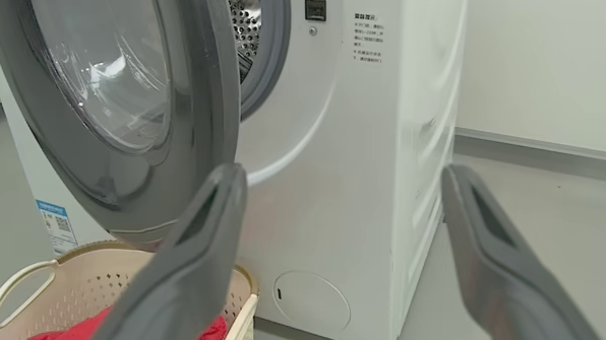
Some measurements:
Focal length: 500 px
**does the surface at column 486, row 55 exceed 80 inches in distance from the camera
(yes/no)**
no

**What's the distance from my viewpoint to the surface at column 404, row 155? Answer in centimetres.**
50.3 centimetres from the camera.

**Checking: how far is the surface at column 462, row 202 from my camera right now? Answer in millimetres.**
That's 99 millimetres.

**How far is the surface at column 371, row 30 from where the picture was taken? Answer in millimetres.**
Estimated at 437 millimetres.

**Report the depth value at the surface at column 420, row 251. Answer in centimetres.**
I'd estimate 74.3 centimetres.

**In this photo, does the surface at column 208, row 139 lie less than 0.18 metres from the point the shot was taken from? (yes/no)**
no

